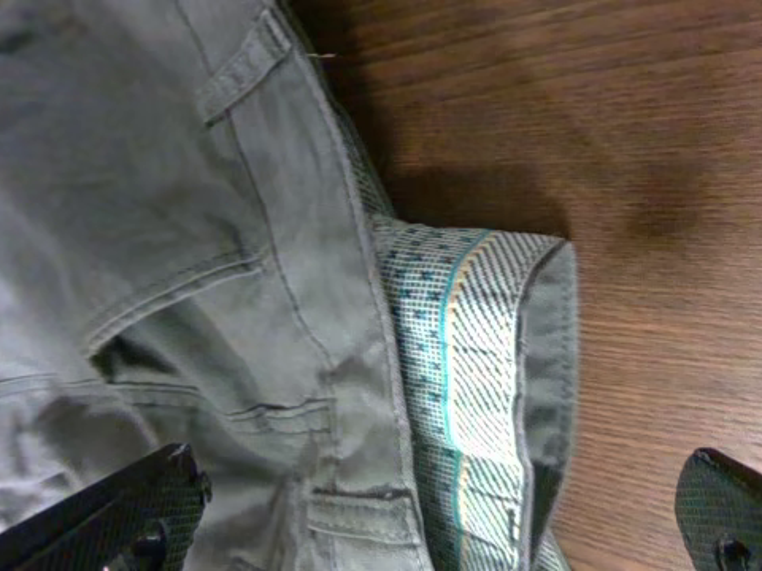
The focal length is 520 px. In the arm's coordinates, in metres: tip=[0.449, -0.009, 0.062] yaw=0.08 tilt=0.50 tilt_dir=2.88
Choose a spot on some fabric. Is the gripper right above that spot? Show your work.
Fabric: at (188, 283)
Going straight down, the gripper lands at: (510, 390)
Gap right in the picture ≈ -0.114 m
Gap up in the picture ≈ 0.013 m
Picture right, in the arm's axes = (cos(yaw), sin(yaw)) = (cos(0.08), sin(0.08)) = (0.997, 0.080)
Picture up, in the arm's axes = (-sin(yaw), cos(yaw)) = (-0.080, 0.997)
Move = gap right * picture right + gap up * picture up = -0.114 * (0.997, 0.080) + 0.013 * (-0.080, 0.997) = (-0.115, 0.004) m
Goal = tip + move = (0.449, -0.009) + (-0.115, 0.004) = (0.334, -0.005) m
Length of the move = sqrt((-0.115)^2 + 0.004^2) = 0.115 m
Lined up (within 0.02 m)? 0.115 >= 0.02, so no
